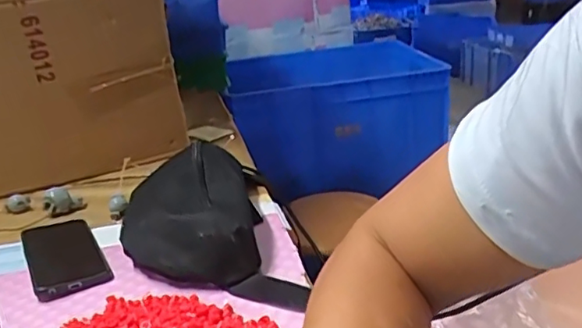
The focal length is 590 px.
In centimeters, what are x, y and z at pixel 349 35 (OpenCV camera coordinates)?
(24.6, -54.3, 250.0)

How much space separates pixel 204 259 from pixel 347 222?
92.4 cm

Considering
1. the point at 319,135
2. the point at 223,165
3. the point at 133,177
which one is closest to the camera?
the point at 223,165

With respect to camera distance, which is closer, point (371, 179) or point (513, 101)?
point (513, 101)

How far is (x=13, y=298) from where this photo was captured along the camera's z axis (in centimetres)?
63.6

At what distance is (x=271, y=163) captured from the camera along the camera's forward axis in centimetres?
138.8

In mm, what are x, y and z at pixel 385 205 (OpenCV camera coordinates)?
(59, 26, 371)

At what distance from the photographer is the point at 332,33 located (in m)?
2.352

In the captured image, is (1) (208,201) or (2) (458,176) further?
(1) (208,201)

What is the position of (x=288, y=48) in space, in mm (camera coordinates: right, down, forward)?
(-10, -435, 2233)

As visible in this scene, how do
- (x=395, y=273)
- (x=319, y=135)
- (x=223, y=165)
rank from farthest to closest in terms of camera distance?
1. (x=319, y=135)
2. (x=223, y=165)
3. (x=395, y=273)

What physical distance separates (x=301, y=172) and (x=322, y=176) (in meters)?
0.077

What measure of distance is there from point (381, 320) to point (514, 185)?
9.9 centimetres

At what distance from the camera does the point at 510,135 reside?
28.0 centimetres

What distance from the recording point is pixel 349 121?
5.110 ft

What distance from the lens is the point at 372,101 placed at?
1.607 metres

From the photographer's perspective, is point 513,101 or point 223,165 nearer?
point 513,101

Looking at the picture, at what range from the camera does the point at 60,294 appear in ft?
2.044

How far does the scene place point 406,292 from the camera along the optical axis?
1.081ft

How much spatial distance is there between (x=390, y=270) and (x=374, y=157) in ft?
4.224

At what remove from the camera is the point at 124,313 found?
55.3cm

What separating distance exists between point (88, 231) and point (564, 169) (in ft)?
2.212

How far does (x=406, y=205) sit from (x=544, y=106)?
0.117m
